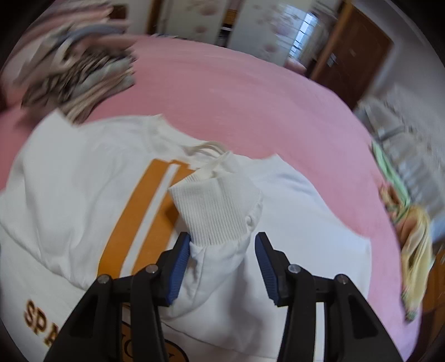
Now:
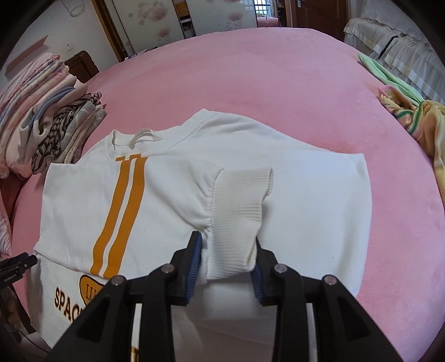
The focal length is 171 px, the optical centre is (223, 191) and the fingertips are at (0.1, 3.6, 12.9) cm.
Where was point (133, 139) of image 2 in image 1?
[197, 146]
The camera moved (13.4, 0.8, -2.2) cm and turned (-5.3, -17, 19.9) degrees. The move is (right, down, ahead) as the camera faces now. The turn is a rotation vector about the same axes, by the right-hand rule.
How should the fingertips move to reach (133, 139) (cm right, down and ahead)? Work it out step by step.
In image 1: (197, 146)
Lens distortion: too large to triangulate
Depth by eye ≈ 21.3 cm
Right of the camera ≈ -13.0 cm
Down from the camera ≈ -7.5 cm
From the fingertips = (right, down, depth) - fingertips = (-13.0, -7.5, 21.3) - (0.1, 3.6, 12.9) = (-13.1, -11.1, 8.4) cm
Would closing now pinch that exact spot? no
